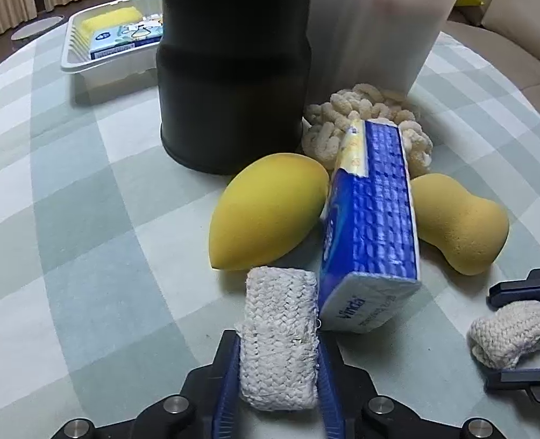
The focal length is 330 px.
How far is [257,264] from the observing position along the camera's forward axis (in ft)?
0.419

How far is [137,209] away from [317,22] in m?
0.140

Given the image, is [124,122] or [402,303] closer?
[402,303]

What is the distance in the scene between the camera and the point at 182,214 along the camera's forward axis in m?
0.157

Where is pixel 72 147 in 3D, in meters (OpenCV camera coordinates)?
(-0.127, -0.050, 0.184)

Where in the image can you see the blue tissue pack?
(368, 216)

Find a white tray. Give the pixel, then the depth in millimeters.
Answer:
(75, 59), 210 millimeters

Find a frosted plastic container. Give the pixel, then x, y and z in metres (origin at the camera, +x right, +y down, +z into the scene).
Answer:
[382, 16], at (0.056, -0.106, 0.141)

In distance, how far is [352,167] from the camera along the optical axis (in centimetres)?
11.2

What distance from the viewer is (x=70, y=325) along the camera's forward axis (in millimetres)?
119

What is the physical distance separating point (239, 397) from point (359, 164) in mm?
94

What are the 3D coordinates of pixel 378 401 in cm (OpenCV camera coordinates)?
(2.8, 4.6, 7.2)

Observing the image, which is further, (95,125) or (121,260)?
(95,125)

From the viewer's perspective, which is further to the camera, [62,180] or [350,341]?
[62,180]

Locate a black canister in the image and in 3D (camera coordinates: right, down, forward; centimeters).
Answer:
[234,59], at (-1.5, -6.8, 12.9)

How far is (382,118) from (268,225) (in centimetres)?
9.1

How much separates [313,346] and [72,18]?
398 mm

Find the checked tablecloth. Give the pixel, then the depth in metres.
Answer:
[37, 264], 0.134 metres

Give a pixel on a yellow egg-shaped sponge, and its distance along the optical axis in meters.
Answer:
[269, 221], 0.120 meters

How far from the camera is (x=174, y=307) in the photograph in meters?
0.129

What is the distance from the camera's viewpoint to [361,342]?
12.5 centimetres

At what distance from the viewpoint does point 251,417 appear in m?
0.105

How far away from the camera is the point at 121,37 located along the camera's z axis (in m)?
0.228
